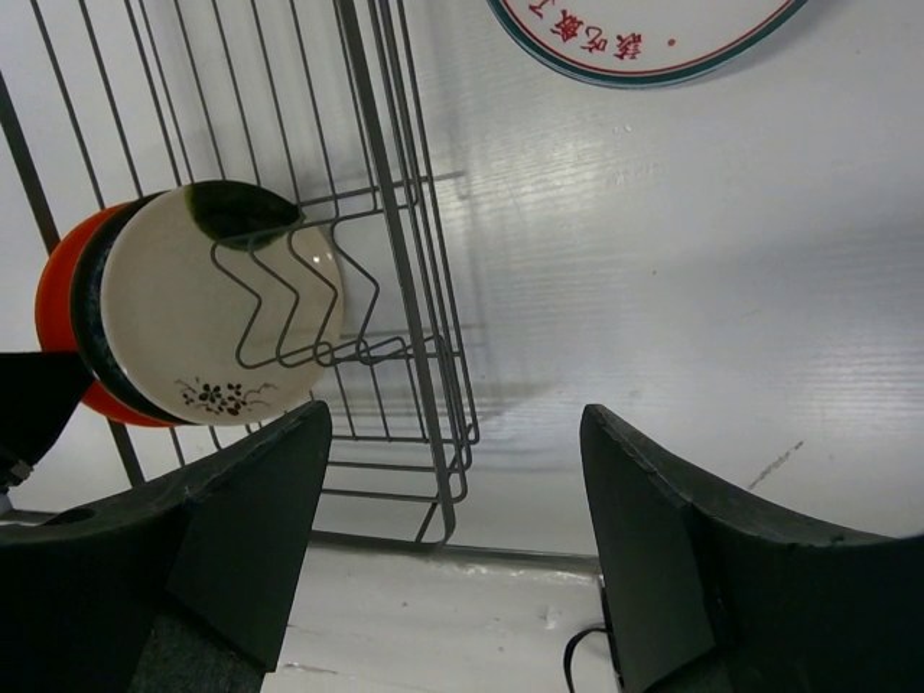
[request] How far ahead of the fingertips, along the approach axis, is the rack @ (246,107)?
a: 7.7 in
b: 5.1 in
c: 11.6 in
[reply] c
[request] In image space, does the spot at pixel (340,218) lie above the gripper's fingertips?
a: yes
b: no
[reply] a
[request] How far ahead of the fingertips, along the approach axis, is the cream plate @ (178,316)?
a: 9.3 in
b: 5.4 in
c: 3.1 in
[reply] b
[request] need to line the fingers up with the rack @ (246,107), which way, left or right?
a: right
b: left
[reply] b
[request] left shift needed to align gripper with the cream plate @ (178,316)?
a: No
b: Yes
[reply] b
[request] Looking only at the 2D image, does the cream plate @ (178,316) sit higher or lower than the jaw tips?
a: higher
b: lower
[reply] a
